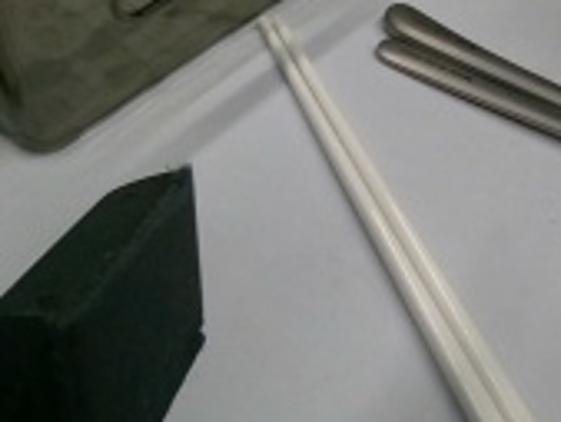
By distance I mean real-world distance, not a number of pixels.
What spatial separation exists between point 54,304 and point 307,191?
0.154m

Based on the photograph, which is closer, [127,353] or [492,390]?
[127,353]

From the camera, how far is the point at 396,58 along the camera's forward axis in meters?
0.260

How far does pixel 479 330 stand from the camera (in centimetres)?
19.3

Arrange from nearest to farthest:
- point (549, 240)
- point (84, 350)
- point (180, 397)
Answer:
1. point (84, 350)
2. point (180, 397)
3. point (549, 240)

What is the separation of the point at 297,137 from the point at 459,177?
0.179ft

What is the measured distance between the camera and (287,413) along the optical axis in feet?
0.585

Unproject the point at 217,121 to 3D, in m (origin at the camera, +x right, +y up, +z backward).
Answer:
(-0.020, 0.029, -0.240)

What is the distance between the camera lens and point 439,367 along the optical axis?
187 millimetres

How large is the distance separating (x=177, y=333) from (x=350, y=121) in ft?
0.517

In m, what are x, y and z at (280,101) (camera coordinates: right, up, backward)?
(0.001, 0.038, -0.247)

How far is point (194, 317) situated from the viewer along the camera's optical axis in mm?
103

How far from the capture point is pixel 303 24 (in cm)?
27.4

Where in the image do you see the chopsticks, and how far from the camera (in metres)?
[429,304], 0.197 metres

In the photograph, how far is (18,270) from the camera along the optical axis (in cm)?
20.1

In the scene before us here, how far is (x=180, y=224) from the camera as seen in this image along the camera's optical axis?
0.096 m

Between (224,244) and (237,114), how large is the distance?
5.3 cm

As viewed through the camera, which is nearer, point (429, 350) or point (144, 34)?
point (429, 350)
